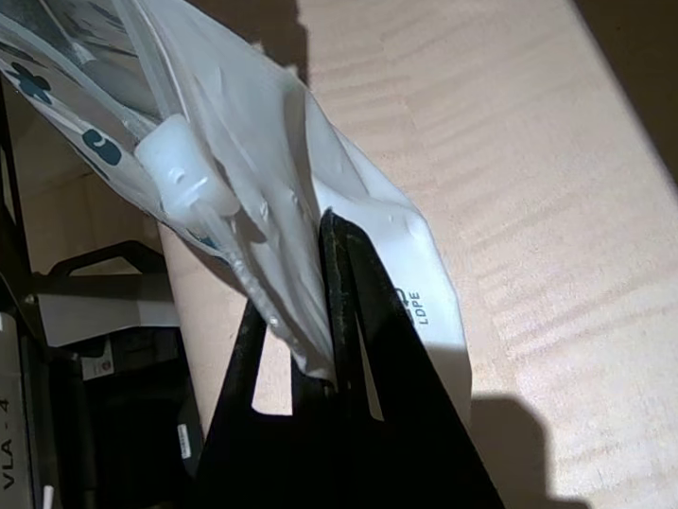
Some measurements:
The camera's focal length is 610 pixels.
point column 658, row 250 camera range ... 9.5 inches
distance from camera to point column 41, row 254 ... 44.6 inches
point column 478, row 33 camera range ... 10.9 inches
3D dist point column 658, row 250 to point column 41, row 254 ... 44.6 inches
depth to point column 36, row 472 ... 16.1 inches
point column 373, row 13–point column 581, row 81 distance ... 3.7 inches
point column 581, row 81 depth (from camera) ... 10.4 inches
